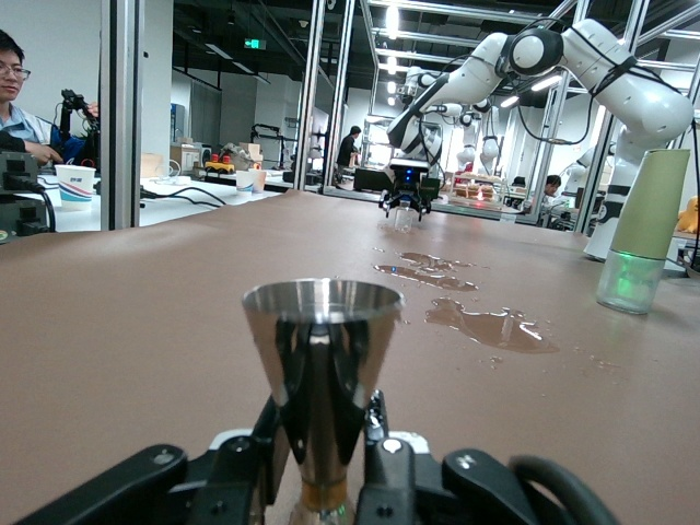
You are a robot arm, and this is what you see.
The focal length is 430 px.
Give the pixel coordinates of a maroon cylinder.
This photo doesn't show any maroon cylinder.
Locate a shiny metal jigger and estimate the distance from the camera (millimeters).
<319, 361>, 109 millimetres
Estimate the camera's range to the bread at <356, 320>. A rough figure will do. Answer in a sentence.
I can't tell, because I don't see any bread.
